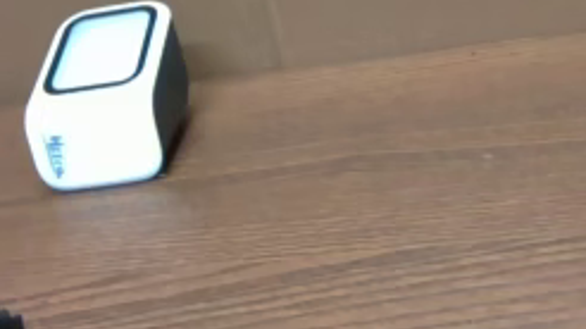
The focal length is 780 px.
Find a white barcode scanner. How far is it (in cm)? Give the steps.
Position in the image: (106, 108)
Opposite edges: (28, 107), (186, 85)
Size in pixels = sqrt((186 - 28)^2 + (107 - 85)^2) = 160 px
Actual size ≈ 10.9 cm
Distance from the camera = focal length * actual size / size in pixels = 780 * 10.9 / 160 = 53.1 cm
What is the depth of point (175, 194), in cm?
50.4
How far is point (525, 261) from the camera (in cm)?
38.8
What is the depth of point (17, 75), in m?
0.69
